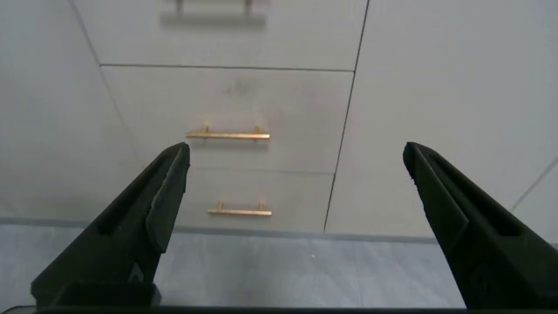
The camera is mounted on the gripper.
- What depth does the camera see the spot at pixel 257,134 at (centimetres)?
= 53.0
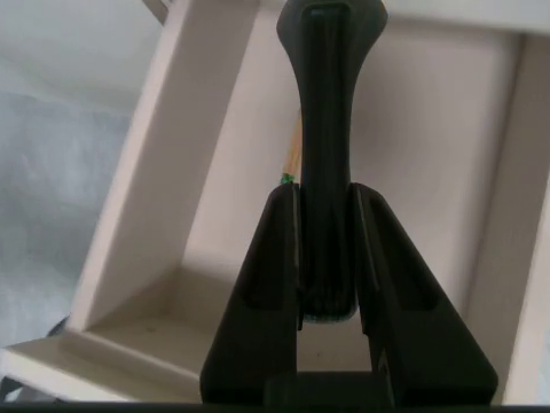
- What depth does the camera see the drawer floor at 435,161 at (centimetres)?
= 42.7
